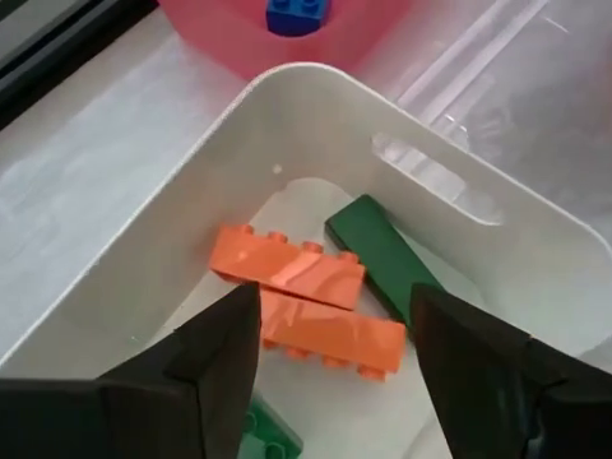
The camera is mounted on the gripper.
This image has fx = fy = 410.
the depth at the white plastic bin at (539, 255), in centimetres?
Approximately 15 centimetres
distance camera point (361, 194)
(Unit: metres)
Approximately 0.21 metres
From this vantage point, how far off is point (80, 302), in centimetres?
Approximately 14 centimetres
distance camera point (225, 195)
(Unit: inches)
Approximately 7 inches
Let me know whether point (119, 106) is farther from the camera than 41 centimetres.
No
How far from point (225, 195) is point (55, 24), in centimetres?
Approximately 17 centimetres
